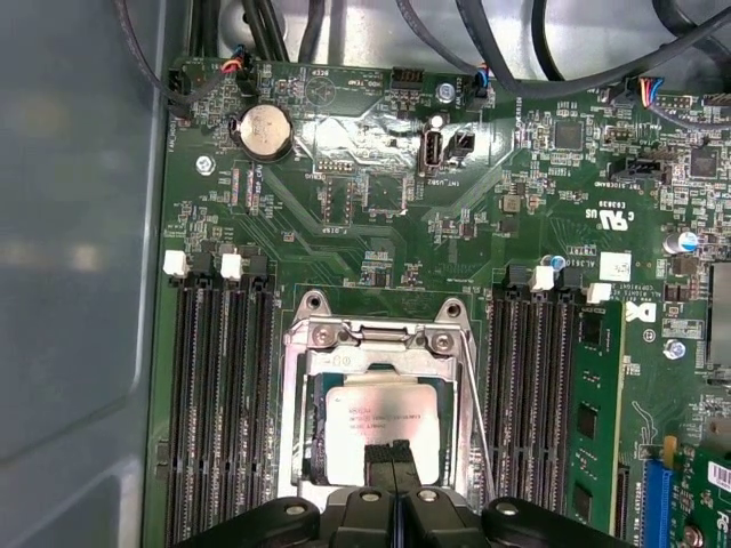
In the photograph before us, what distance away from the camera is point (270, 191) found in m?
0.18

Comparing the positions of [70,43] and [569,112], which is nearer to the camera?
[70,43]

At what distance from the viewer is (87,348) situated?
138mm

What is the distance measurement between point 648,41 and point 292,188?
0.562ft

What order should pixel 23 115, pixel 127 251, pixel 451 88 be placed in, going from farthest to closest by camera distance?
pixel 451 88 > pixel 127 251 > pixel 23 115

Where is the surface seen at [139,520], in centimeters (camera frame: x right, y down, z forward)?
(-8.8, 9.6, 17.8)

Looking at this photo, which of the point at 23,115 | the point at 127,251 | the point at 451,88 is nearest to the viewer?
the point at 23,115

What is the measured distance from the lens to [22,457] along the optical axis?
112 mm

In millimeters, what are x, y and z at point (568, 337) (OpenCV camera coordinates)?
(81, 23, 178)

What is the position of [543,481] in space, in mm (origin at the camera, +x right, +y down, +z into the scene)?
(72, 81, 180)

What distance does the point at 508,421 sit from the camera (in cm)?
18.0

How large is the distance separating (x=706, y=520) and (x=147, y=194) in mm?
234

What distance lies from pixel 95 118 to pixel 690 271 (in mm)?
225

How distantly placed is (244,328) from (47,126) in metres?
0.09

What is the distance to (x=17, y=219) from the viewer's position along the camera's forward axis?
106 mm

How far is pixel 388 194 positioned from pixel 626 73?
104 millimetres

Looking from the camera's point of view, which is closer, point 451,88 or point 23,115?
point 23,115

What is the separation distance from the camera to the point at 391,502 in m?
0.11

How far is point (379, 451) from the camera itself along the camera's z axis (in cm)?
15.3

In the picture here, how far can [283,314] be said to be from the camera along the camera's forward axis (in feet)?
0.59

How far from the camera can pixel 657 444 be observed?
184mm

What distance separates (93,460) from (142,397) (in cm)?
3.2

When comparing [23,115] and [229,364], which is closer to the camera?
[23,115]
